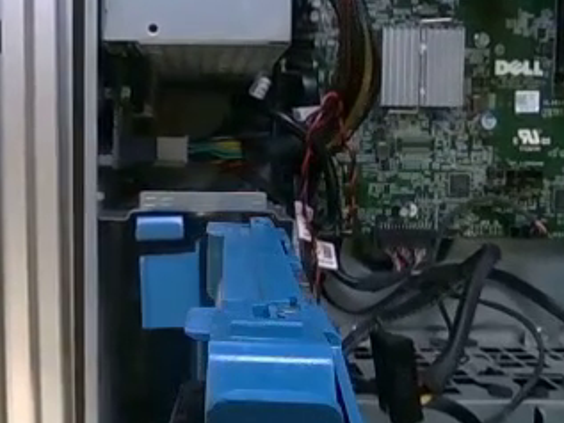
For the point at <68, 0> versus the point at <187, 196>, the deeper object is the point at <68, 0>.
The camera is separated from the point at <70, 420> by 39.8 cm.
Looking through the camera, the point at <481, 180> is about 39.7 cm away.
